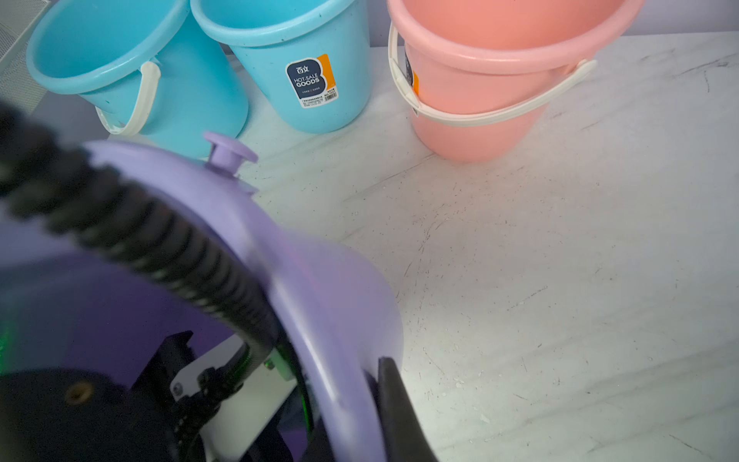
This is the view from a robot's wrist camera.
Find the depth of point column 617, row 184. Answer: Roughly 13.0in.
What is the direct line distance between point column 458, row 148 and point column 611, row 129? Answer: Close to 8.7in.
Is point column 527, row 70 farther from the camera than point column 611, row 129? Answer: no
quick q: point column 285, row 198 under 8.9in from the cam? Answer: no
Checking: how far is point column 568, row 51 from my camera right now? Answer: That's 7.8in.
